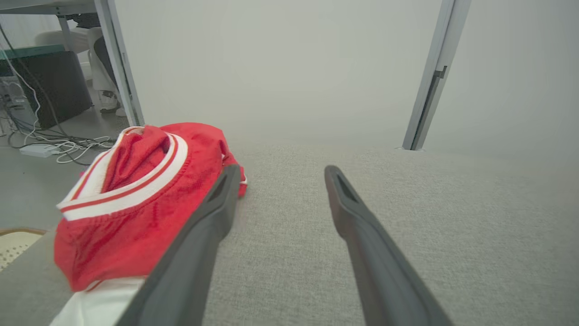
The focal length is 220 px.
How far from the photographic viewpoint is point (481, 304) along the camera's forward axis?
7.07 inches

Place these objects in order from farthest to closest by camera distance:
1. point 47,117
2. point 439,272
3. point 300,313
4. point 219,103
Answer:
point 47,117 > point 219,103 > point 439,272 > point 300,313

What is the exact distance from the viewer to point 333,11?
1.954ft

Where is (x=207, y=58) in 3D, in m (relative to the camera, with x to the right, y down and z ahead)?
(-0.265, -0.332, 0.717)

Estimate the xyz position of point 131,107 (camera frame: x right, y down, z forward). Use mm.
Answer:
(-670, -222, 928)

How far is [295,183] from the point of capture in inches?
12.85

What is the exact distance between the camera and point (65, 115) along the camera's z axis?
152.2cm

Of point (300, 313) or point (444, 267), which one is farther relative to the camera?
point (444, 267)

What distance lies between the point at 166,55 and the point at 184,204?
0.732m

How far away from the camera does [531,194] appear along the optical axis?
1.010ft

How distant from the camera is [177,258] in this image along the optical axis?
6.2cm

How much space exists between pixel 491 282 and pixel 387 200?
127 millimetres

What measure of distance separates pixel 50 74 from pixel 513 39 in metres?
2.352

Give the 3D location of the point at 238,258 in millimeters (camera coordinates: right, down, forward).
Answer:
(-49, 99, 220)

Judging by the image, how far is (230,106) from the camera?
78.0 centimetres

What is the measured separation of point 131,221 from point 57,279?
112 millimetres

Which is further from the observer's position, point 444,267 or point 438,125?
point 438,125

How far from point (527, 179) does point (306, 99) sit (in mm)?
553

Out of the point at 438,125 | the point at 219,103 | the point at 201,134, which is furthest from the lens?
the point at 219,103

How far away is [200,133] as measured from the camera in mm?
254

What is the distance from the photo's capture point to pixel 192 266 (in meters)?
0.063

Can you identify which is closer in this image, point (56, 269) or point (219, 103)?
point (56, 269)

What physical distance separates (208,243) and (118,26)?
973 millimetres
